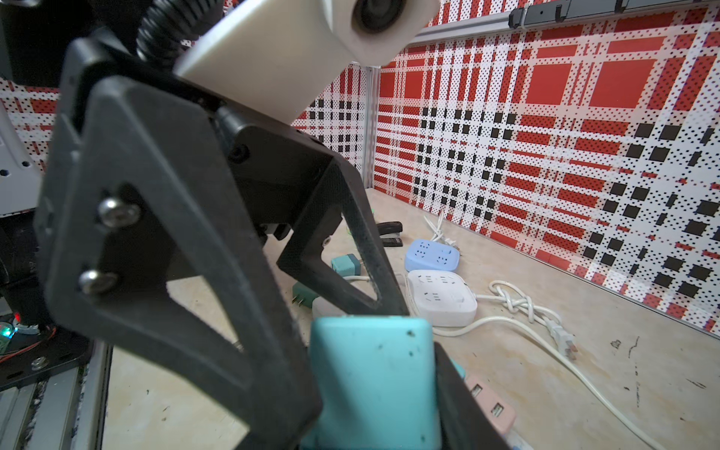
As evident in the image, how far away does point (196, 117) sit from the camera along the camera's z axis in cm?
6.6

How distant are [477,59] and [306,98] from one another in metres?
0.676

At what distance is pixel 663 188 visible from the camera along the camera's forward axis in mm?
442

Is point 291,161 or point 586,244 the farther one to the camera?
point 586,244

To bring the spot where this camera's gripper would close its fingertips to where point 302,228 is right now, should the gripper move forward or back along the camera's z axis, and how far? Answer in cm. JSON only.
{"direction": "forward", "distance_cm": 4.2}

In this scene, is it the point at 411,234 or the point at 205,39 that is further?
the point at 411,234

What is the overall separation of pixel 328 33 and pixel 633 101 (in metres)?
0.619

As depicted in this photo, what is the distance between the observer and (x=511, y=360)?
12.93 inches

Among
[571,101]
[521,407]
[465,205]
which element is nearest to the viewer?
[521,407]

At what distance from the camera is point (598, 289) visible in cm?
48.1

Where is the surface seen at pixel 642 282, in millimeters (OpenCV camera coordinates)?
(541, 116, 490)

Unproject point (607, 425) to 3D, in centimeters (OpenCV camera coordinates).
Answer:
(25.7, 20.4, 26.6)

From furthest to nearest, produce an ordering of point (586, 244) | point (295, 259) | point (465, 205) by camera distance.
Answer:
point (465, 205) > point (586, 244) > point (295, 259)

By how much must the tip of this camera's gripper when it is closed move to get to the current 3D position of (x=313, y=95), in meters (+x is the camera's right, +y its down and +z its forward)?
(-0.022, -0.102, 0.017)

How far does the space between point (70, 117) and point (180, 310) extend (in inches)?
2.21

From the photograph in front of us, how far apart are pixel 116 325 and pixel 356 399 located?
0.068 metres

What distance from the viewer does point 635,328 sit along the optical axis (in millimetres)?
395

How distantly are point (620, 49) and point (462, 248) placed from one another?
43.3cm

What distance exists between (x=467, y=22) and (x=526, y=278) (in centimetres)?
56.1

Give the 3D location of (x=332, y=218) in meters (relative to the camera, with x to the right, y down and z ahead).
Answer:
(-0.017, -0.001, 0.133)

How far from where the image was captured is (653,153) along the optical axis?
1.451 feet

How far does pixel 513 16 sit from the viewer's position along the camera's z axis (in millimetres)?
497

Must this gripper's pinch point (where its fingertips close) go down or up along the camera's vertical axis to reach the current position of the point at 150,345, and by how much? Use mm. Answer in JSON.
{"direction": "up", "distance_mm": 20}

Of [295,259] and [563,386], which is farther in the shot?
[563,386]

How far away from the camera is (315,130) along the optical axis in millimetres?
820

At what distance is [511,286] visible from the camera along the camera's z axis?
1.525 feet

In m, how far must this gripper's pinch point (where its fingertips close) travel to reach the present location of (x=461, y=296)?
0.330
